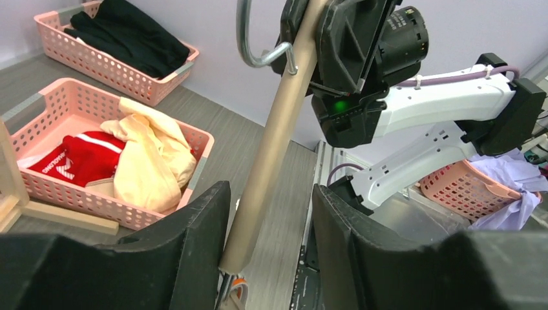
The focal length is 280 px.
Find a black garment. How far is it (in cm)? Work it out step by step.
Pixel: (122, 32)
Opposite edges: (95, 16), (183, 63)
Apparent span = sqrt((183 - 95)^2 + (63 - 16)^2) = 100 px
Physical span ≈ 24.8 cm
Depth = focal length * physical span / apparent span = 280 * 24.8 / 100 = 69.4 cm
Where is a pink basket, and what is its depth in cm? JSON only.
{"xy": [84, 58], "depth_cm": 61.2}
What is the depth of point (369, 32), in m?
0.189
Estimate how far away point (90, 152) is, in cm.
45.4
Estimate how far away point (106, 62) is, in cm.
60.8
